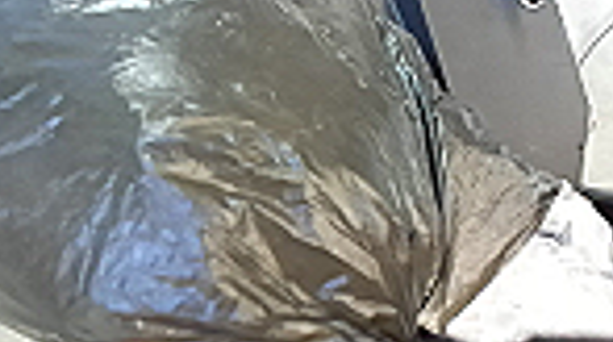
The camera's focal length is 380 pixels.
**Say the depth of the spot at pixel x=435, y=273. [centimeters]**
12.4

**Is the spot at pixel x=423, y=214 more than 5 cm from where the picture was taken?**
yes

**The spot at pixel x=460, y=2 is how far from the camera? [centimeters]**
49.1

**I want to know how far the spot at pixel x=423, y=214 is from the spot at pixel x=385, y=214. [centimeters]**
1.3

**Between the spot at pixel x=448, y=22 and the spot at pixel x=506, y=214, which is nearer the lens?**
spot at pixel x=506, y=214

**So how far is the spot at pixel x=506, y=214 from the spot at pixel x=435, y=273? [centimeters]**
3.5

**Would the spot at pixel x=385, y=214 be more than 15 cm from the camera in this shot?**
no

